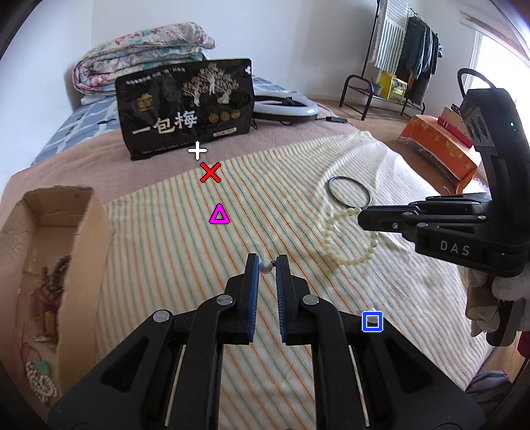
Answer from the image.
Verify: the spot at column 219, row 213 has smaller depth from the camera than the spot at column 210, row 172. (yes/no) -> yes
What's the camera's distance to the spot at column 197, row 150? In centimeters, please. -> 32.6 cm
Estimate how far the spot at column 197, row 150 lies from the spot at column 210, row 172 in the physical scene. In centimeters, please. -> 7.7 cm
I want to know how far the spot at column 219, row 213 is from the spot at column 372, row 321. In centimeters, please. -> 19.8 cm
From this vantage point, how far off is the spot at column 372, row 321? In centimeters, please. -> 6.1 cm
